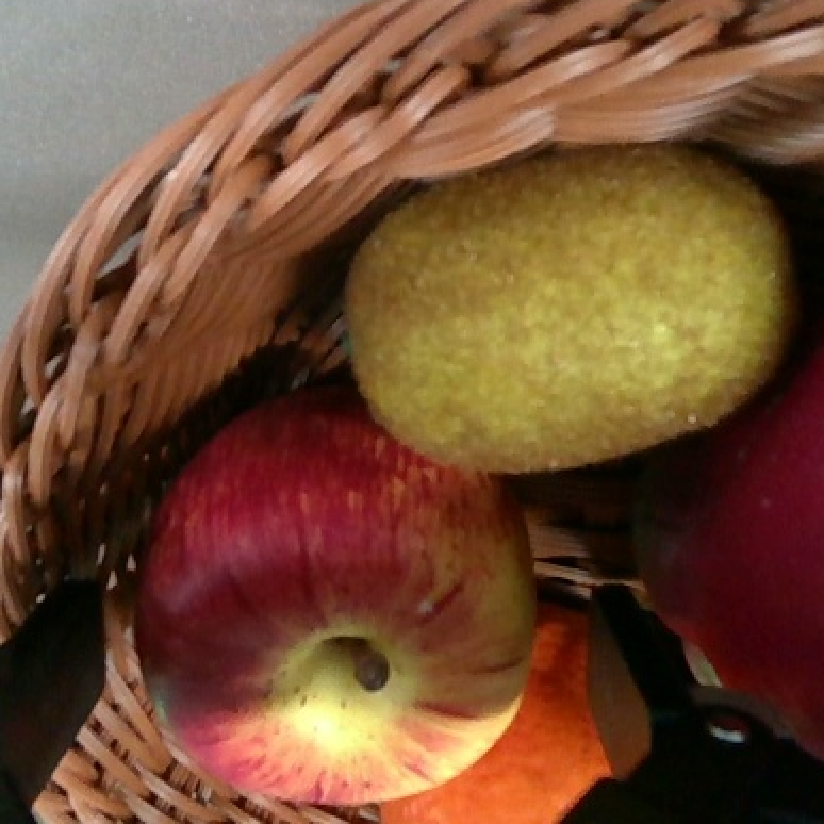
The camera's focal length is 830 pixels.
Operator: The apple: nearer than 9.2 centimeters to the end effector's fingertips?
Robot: Yes
